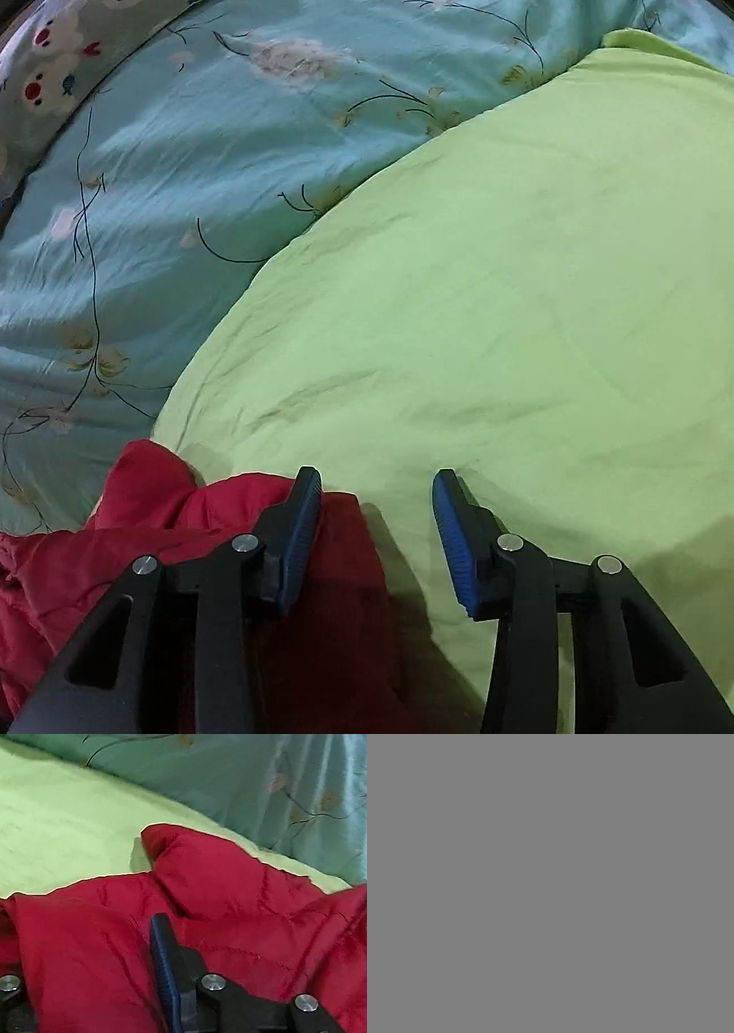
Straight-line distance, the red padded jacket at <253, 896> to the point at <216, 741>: 170 millimeters.
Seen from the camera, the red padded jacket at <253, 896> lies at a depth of 326 millimeters.
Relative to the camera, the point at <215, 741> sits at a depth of 321 millimeters.
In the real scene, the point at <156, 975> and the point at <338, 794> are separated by 420 millimeters, point to point.
